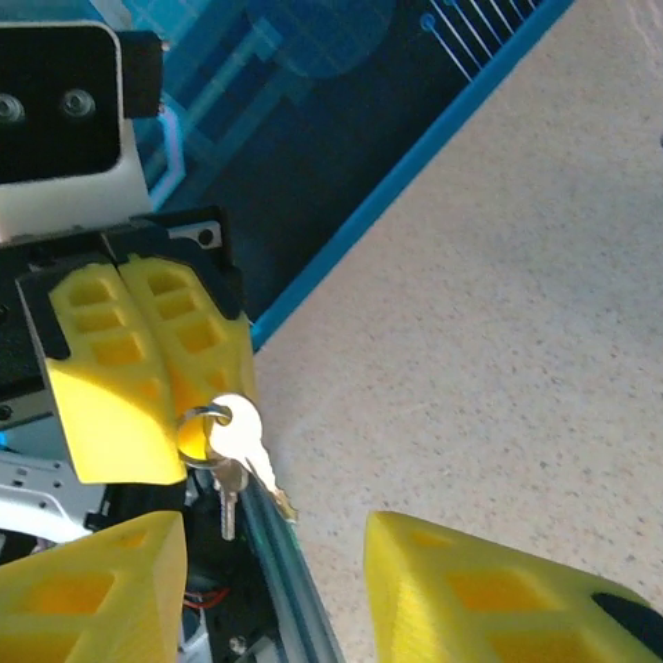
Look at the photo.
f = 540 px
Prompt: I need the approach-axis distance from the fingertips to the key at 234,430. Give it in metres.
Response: Roughly 0.03 m

